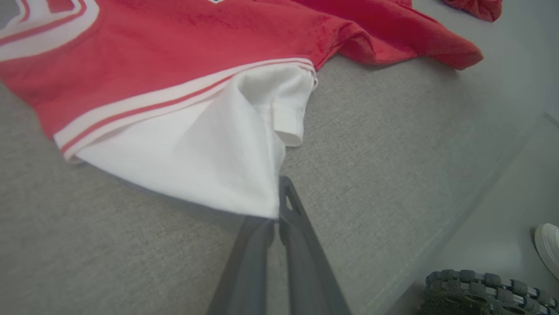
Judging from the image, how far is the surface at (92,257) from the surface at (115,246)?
1.0 cm.
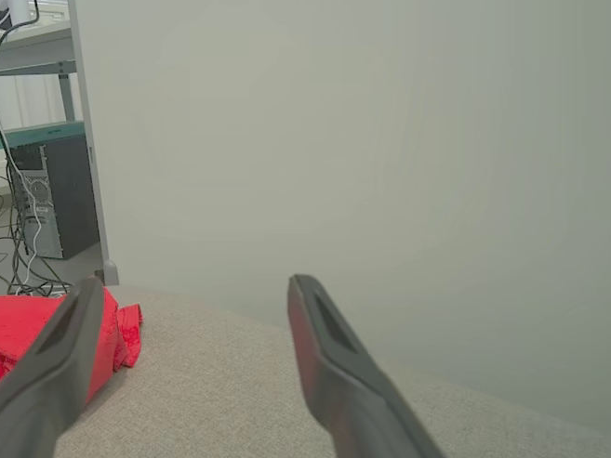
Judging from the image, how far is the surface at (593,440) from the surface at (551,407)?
30.0 cm.
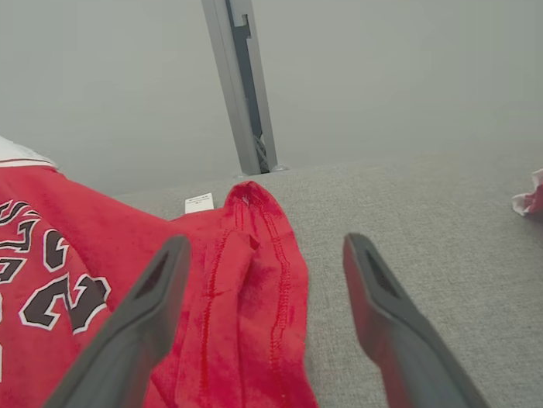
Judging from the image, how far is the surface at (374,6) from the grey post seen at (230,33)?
22.2 cm.
